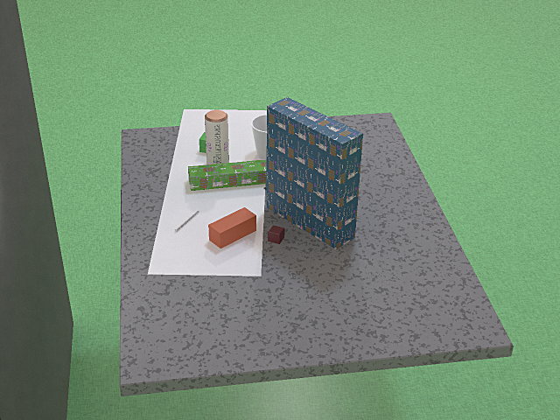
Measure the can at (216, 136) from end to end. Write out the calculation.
Real size ≈ 12.3 cm
Endpoints: (216, 110), (217, 163)
Size in the image = sqrt((217 - 216)^2 + (163 - 110)^2) = 53 px
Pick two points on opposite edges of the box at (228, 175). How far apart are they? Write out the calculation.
Real size ≈ 5.5 cm
Endpoints: (227, 162), (229, 186)
Size in the image = sqrt((229 - 227)^2 + (186 - 162)^2) = 24 px
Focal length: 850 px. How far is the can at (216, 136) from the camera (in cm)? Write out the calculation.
Distance from the camera = focal length * real size / size in the image = 850 * 12.3 / 53 = 197.3 cm
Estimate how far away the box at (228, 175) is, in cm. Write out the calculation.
Distance from the camera = focal length * real size / size in the image = 850 * 5.5 / 24 = 194.8 cm
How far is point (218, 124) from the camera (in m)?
1.915
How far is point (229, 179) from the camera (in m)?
1.915
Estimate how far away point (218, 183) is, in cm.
191.5
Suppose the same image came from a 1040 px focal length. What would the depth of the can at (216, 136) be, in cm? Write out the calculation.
Distance from the camera = focal length * real size / size in the image = 1040 * 12.3 / 53 = 241.4 cm
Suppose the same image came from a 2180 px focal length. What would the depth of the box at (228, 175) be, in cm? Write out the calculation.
Distance from the camera = focal length * real size / size in the image = 2180 * 5.5 / 24 = 499.6 cm
